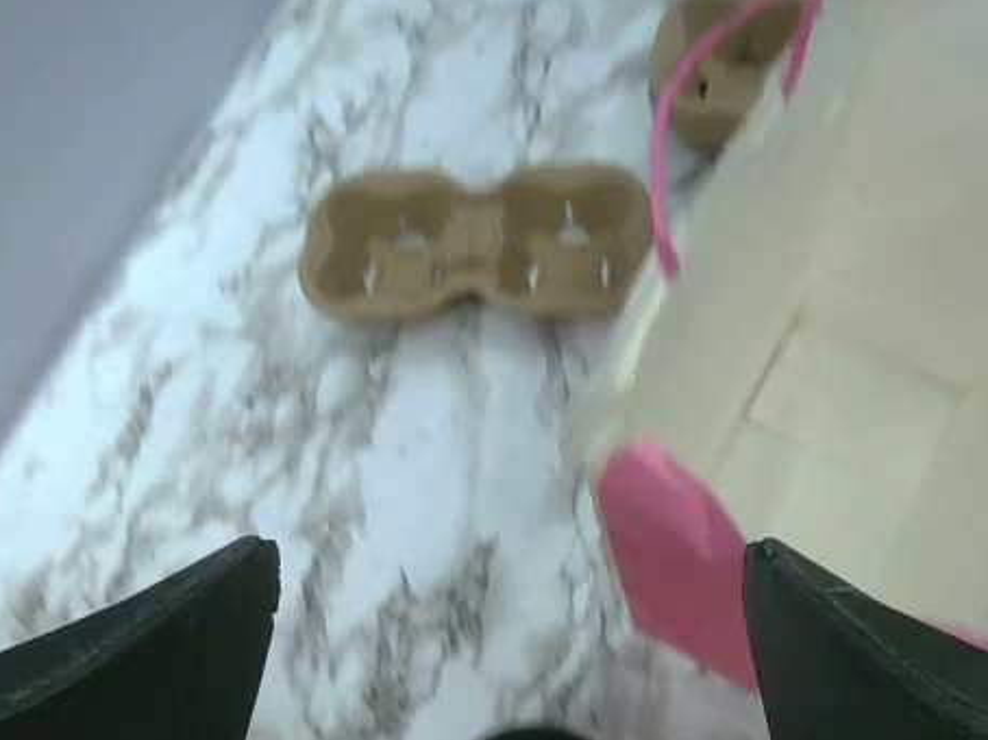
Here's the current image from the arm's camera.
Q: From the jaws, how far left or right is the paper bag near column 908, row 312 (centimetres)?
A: right: 19.2 cm
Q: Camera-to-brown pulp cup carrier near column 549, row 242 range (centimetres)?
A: 55.2 cm
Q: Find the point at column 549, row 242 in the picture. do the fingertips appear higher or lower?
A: lower
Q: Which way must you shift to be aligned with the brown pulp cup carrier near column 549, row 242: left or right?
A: right
